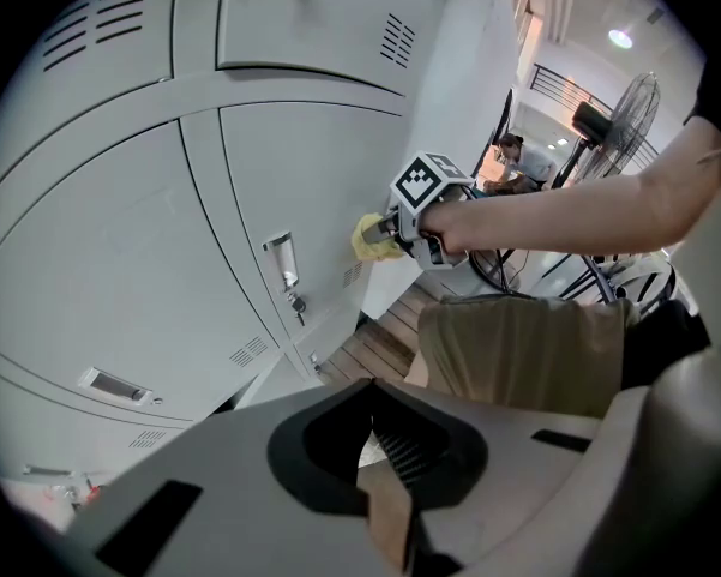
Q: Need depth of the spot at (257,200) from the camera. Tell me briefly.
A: Depth: 16.6 centimeters.
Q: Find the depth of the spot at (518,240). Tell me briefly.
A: 17.6 centimeters from the camera.
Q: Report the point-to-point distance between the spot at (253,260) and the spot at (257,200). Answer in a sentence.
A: The distance is about 7.6 centimeters.
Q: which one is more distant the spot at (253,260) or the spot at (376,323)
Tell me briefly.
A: Probably the spot at (376,323).
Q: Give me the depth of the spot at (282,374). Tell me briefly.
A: Maybe 45.9 centimeters.
